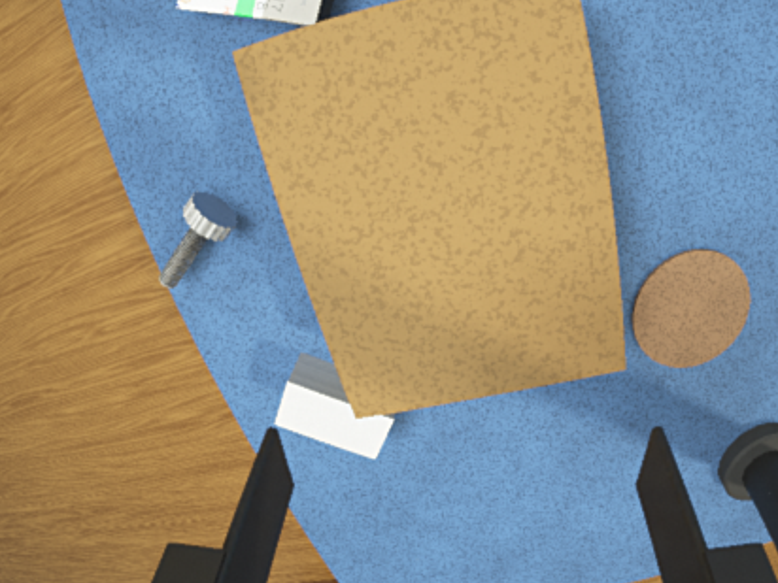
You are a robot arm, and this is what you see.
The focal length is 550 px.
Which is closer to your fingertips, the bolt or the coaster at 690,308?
bolt
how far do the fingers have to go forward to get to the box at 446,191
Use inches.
7.0
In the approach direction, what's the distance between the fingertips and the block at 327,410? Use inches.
8.1
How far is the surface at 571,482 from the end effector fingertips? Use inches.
15.3
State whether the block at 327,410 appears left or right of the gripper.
left
